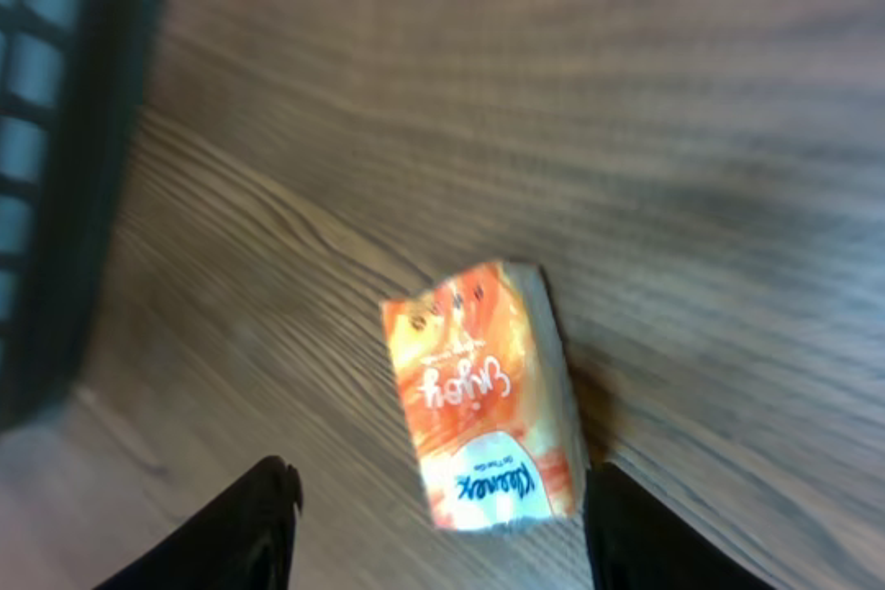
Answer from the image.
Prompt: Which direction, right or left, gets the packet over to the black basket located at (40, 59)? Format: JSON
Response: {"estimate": "left"}

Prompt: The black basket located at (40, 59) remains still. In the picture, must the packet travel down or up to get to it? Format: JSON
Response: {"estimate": "up"}

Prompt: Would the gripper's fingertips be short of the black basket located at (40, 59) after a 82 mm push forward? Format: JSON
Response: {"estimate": true}

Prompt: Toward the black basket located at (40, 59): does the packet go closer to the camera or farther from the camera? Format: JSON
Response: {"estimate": "farther"}

